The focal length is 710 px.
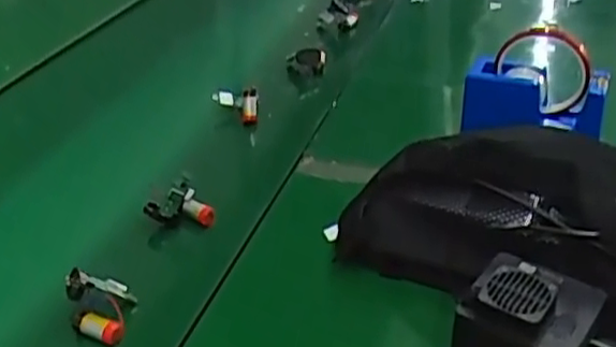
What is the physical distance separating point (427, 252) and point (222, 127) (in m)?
0.349

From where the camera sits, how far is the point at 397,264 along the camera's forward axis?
54.8cm

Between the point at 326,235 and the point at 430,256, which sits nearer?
the point at 430,256

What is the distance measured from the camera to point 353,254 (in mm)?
554

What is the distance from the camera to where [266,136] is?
819 millimetres

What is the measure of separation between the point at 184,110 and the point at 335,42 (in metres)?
0.269

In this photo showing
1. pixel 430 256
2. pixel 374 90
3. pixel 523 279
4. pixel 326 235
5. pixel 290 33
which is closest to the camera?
pixel 523 279

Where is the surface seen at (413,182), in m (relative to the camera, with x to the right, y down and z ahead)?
(0.082, 0.007, 0.556)

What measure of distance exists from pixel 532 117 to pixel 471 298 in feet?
1.045

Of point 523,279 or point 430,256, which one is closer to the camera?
point 523,279

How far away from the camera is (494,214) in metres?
0.540

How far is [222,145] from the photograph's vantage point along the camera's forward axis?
0.822 m

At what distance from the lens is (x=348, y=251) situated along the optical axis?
0.554 meters

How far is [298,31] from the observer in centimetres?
101.1

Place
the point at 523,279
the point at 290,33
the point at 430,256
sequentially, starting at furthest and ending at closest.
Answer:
the point at 290,33, the point at 430,256, the point at 523,279

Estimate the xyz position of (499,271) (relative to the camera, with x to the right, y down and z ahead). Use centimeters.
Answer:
(12.6, 6.4, 47.3)

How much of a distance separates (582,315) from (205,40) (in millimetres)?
1005

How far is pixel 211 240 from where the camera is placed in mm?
637

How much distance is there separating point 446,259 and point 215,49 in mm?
881

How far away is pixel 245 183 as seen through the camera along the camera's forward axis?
83.2 centimetres

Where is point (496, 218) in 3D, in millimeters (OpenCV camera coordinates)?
(142, 34, 541)

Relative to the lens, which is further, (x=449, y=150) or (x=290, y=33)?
(x=290, y=33)

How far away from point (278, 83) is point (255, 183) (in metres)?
0.143
